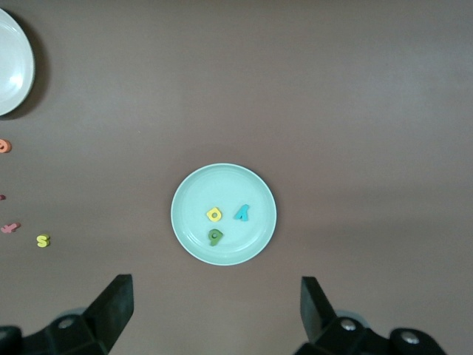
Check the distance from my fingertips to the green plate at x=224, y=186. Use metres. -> Around 0.387 metres.
